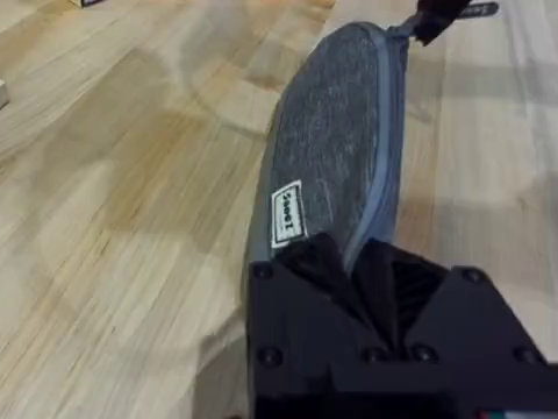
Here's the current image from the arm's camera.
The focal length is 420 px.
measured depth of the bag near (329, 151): 0.22 metres
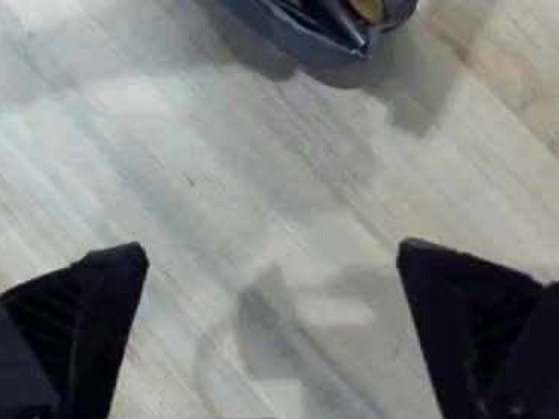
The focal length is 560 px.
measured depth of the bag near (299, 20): 0.39 metres
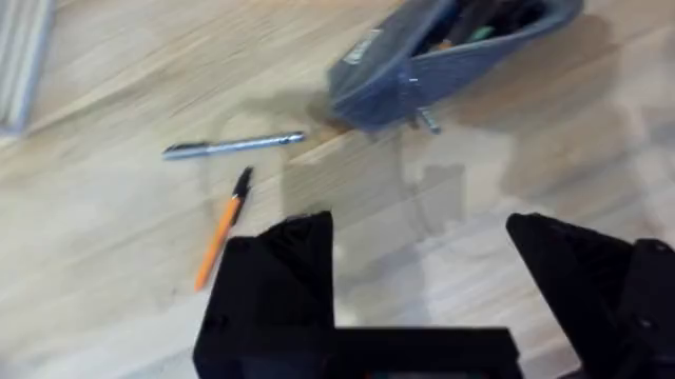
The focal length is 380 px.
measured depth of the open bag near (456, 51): 0.32 metres
